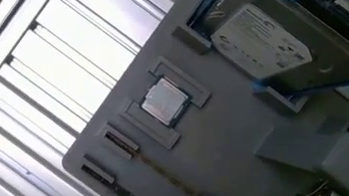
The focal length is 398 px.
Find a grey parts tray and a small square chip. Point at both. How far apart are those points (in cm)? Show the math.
Grey parts tray: pixel (227, 169), depth ≈ 37.1 cm
Small square chip: pixel (164, 100), depth ≈ 35.7 cm
Offset across the image ≈ 8.8 cm
Depth offset = 37.1 - 35.7 = 1.4 cm
Distance = √(offset across the image² + depth offset²) = √(8.8² + 1.4²) = 8.9 cm
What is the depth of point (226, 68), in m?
0.365
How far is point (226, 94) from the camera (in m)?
0.367
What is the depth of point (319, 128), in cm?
37.0
